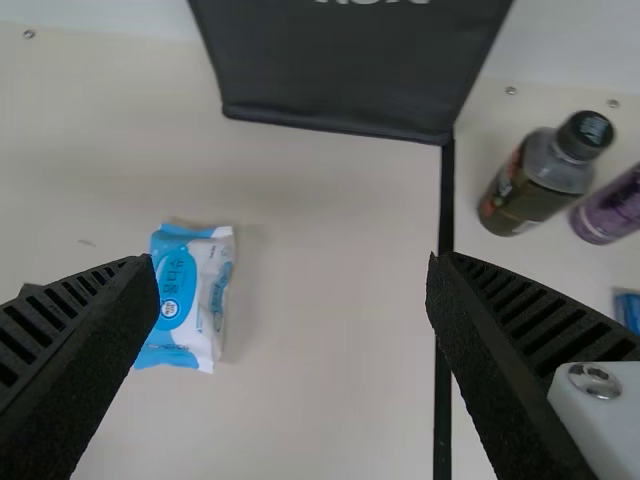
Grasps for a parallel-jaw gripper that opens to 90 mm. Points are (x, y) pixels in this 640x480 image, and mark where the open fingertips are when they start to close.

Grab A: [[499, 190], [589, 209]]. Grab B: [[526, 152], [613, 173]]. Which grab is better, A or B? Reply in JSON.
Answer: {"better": "B", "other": "misses"}

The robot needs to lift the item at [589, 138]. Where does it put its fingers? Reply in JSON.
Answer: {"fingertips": [[534, 126], [609, 163]]}

